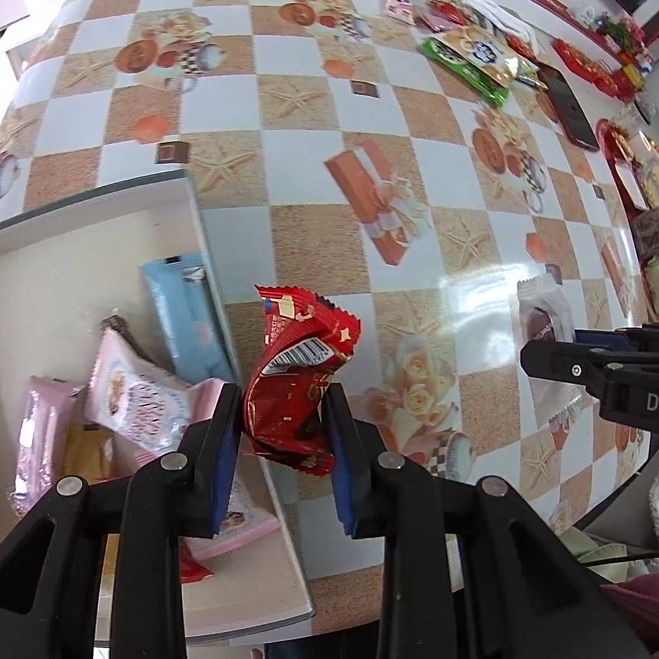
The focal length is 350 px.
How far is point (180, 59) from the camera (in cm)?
24.2
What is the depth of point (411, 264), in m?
0.233
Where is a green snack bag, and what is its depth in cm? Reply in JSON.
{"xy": [430, 47], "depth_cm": 28.2}
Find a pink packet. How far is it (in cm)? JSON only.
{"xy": [49, 400], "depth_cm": 16.2}
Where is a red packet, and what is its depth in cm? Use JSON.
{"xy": [309, 338], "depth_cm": 9.9}
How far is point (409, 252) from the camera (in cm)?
23.4
